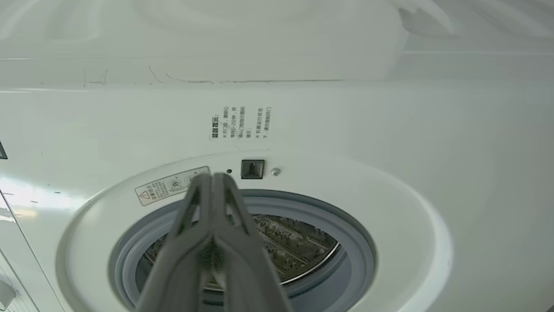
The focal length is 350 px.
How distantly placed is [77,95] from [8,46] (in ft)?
0.384

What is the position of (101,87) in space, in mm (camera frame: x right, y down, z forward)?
(-132, -52, 241)

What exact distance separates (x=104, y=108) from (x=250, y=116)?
116mm

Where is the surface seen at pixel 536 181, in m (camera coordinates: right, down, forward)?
(0.246, 0.025, 0.375)

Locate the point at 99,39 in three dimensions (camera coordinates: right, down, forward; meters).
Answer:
(-0.169, -0.113, 0.307)

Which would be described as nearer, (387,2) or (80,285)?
(80,285)

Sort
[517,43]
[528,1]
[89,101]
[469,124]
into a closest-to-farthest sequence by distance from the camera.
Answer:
[89,101] → [469,124] → [517,43] → [528,1]

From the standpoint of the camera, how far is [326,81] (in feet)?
0.899

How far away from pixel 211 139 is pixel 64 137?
123 millimetres

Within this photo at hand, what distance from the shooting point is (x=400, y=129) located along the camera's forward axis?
0.308 metres

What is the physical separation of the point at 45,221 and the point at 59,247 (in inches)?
1.87

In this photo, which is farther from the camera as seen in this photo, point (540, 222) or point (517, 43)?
point (540, 222)

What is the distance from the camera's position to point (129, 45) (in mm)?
301

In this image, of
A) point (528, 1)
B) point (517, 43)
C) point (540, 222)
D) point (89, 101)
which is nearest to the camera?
point (89, 101)

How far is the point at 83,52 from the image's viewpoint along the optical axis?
0.917 ft

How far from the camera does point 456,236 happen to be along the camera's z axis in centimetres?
41.1

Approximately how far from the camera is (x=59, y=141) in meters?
0.261

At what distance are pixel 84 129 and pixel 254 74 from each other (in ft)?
0.473

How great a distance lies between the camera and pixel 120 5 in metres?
0.410

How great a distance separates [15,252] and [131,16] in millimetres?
305

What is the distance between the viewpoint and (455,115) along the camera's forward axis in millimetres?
309

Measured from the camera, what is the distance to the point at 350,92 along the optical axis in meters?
0.279

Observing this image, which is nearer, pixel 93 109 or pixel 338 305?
pixel 93 109
